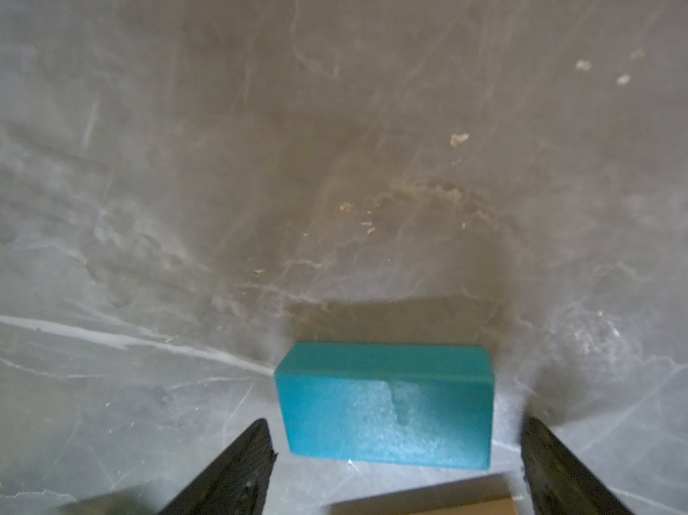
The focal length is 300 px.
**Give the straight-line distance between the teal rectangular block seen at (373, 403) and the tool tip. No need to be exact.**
Approximately 2 centimetres.

